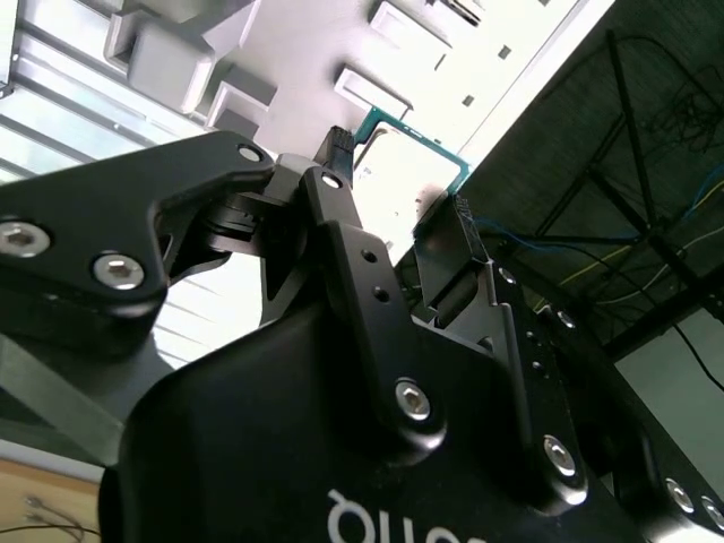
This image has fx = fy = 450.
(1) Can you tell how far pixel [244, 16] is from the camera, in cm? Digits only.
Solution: 27.9
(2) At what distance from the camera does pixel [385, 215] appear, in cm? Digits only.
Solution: 15.7
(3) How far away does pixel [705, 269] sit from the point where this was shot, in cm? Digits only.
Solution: 149.7
